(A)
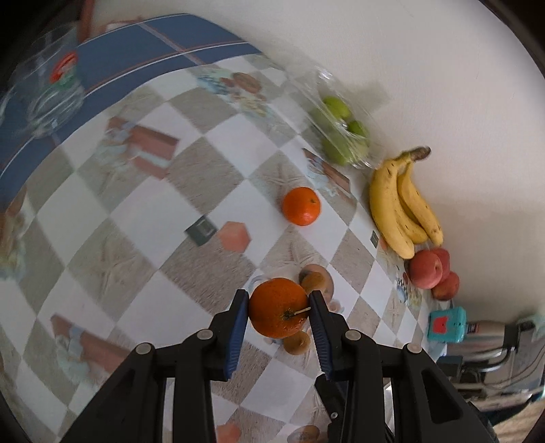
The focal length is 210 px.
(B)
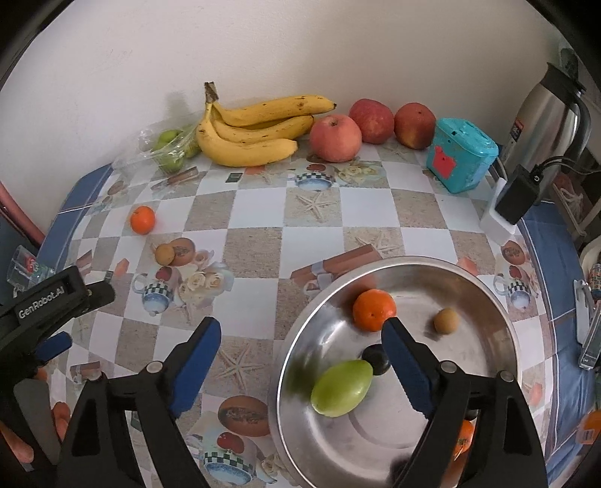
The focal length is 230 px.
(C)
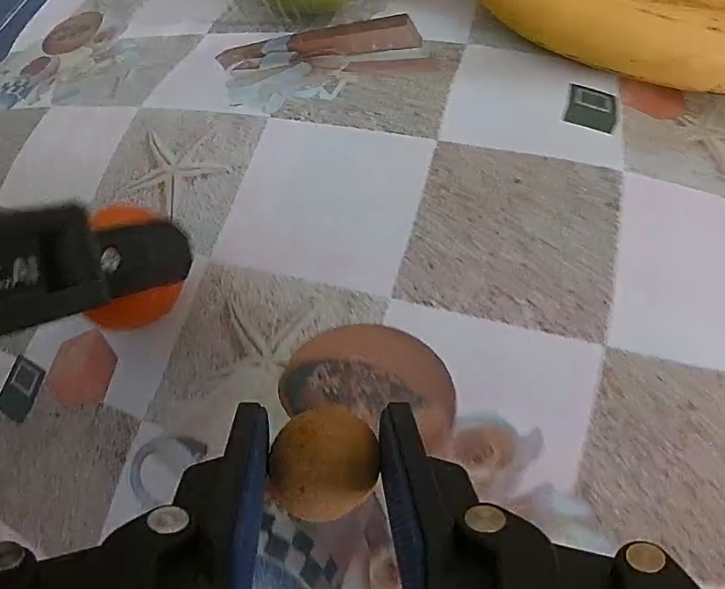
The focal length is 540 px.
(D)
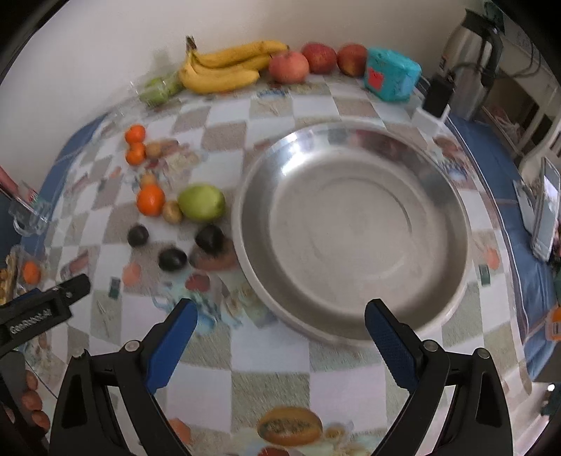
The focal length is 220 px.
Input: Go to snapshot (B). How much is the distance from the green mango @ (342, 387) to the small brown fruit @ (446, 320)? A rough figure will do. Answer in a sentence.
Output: Between the green mango @ (342, 387) and the small brown fruit @ (446, 320), the distance is 11 centimeters.
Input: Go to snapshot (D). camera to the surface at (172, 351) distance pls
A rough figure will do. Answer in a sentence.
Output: The estimated depth of the surface at (172, 351) from the camera is 8 centimeters.
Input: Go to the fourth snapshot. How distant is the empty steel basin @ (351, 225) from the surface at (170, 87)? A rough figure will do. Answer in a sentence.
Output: From the surface at (170, 87) to the empty steel basin @ (351, 225) it is 44 centimeters.
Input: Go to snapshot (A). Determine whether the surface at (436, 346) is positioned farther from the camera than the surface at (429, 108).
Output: Yes.
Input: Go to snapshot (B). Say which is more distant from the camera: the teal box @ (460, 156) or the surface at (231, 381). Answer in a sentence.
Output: For the teal box @ (460, 156) versus the surface at (231, 381), the deeper object is the teal box @ (460, 156).
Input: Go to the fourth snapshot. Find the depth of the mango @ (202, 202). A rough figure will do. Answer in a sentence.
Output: The camera sees the mango @ (202, 202) at a depth of 19 centimeters.
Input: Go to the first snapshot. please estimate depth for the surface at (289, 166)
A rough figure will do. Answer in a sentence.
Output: The surface at (289, 166) is at a depth of 24 centimeters.
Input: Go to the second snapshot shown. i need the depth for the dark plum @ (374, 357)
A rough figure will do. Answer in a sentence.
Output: The distance between the lens and the dark plum @ (374, 357) is 17 centimeters.
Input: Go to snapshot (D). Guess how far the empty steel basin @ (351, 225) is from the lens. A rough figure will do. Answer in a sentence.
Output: Looking through the camera, the empty steel basin @ (351, 225) is about 20 centimeters away.
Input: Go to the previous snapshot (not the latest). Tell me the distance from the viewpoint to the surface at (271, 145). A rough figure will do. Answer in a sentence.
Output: In camera coordinates, the surface at (271, 145) has a depth of 20 centimeters.
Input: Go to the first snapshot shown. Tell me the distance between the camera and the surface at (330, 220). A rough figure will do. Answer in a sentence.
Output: The surface at (330, 220) appears at a camera distance of 25 centimeters.
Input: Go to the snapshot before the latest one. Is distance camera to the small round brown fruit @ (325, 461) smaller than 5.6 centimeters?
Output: No.
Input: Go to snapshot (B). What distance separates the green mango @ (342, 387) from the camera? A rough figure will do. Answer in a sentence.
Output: The estimated depth of the green mango @ (342, 387) from the camera is 15 centimeters.
